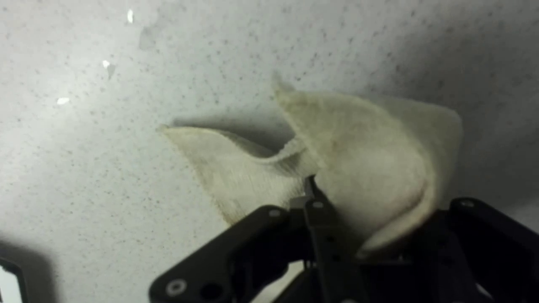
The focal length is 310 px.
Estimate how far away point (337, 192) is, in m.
0.14
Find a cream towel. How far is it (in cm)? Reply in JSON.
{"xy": [375, 143], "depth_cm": 13.2}
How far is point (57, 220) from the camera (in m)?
0.22
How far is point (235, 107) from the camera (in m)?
0.16
